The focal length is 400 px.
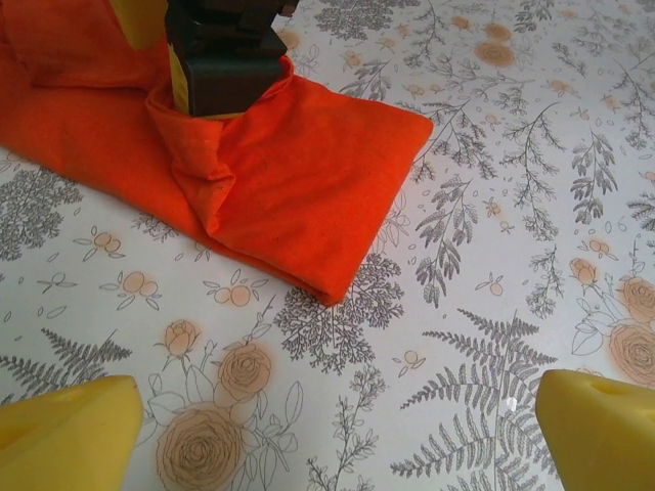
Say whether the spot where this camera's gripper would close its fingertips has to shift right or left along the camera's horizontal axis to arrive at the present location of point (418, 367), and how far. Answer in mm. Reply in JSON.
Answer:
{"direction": "right", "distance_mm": 46}

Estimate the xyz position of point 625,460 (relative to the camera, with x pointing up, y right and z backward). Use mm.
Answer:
(-37, 50, -67)

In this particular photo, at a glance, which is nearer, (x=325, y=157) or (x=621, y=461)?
(x=621, y=461)

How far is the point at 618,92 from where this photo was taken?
0.368 m

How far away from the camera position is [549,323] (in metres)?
0.238

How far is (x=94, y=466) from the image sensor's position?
7.8cm

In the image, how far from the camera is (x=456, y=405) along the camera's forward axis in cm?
20.9

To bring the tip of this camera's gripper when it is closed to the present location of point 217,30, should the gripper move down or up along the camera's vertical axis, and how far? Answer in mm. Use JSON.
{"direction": "up", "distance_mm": 133}

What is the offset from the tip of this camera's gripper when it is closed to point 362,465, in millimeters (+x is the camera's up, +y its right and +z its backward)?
(-71, 13, -96)

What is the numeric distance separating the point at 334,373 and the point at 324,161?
5.07 inches

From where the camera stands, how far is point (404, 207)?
0.897ft

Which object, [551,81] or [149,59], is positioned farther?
[551,81]

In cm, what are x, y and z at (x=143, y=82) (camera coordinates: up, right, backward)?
(11.8, -13.5, -28.4)

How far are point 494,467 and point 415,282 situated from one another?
0.104 meters

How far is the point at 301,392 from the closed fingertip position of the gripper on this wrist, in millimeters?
120

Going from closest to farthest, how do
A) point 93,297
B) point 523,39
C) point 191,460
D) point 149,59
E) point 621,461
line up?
1. point 621,461
2. point 191,460
3. point 93,297
4. point 149,59
5. point 523,39

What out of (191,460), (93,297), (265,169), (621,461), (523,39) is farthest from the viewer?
(523,39)

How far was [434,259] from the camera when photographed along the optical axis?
0.254 meters

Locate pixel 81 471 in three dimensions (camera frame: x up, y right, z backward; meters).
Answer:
(-0.042, -0.047, -0.074)

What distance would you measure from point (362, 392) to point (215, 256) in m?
0.116

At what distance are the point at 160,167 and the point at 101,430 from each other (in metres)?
0.205

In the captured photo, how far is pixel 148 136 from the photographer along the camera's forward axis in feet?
0.873

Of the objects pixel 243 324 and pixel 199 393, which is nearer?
pixel 199 393

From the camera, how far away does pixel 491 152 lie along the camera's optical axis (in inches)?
12.19

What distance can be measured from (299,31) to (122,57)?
0.519 ft

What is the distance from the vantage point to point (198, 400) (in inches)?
7.79

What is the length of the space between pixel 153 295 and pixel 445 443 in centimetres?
17.5
